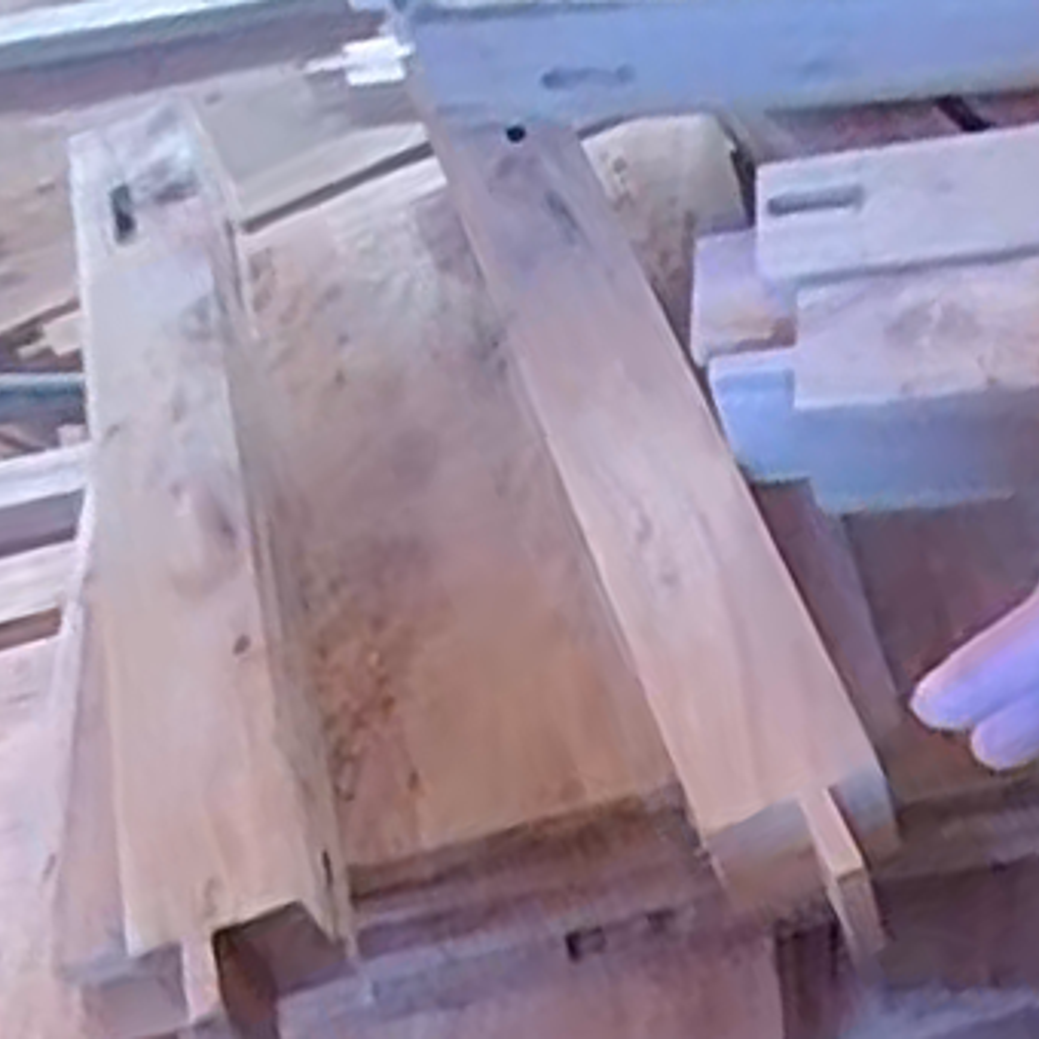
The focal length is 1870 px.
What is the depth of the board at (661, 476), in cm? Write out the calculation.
Opposite edges: (521, 117), (852, 953)
Real size: about 32.9 cm
Apparent size = sqrt((852 - 521)^2 + (953 - 117)^2) = 899 px
Distance = focal length * real size / apparent size = 1870 * 32.9 / 899 = 68.4 cm
